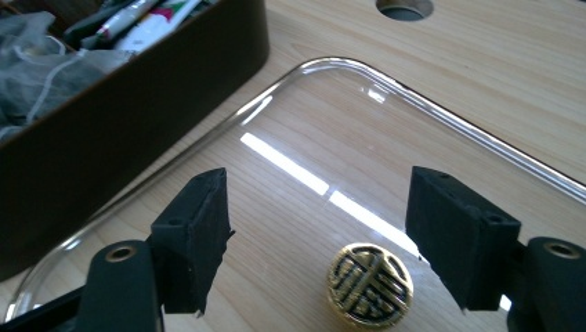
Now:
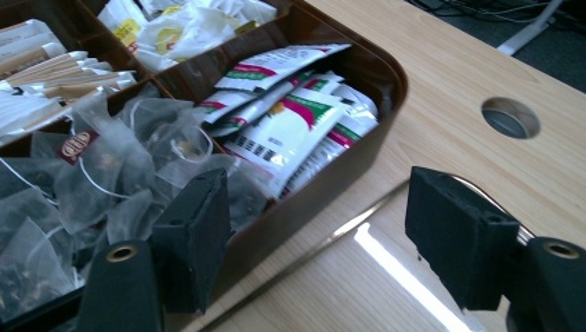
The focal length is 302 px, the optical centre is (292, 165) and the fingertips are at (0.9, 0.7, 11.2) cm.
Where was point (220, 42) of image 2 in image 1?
out of view
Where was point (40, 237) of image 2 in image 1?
out of view
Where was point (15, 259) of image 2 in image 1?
out of view
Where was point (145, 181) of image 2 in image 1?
out of view
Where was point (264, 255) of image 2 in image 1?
[152, 157]
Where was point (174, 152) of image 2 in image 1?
[20, 58]
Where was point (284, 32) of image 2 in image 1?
out of view
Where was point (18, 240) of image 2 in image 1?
out of view
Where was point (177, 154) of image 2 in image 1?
[24, 59]
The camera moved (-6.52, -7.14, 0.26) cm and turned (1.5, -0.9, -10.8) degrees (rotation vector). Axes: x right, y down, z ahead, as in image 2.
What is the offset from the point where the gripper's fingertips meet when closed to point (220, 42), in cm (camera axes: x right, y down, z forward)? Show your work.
Same point in image 1: out of view, so can't triangulate
Depth ≈ 21.6 cm
Right of the camera = (x − centre x) × depth ÷ focal length = (220 − 292) × 21.6 ÷ 302 = -5.1 cm
Down from the camera = (y − centre y) × depth ÷ focal length = (42 − 165) × 21.6 ÷ 302 = -8.8 cm
Offset = (right, down, depth) − fingertips = (-5.1, -8.8, 21.6) − (0.9, 0.7, 11.2) = (-6.0, -9.5, 10.4) cm
Between the fingers? no
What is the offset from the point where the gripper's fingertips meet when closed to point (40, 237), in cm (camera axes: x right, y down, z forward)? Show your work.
Same point in image 1: out of view, so can't triangulate
Depth ≈ 13.0 cm
Right of the camera ≈ -11.0 cm
Down from the camera ≈ 3.1 cm
Offset = (right, down, depth) − fingertips = (-11.0, 3.1, 13.0) − (0.9, 0.7, 11.2) = (-11.9, 2.4, 1.8) cm
Between the fingers? no
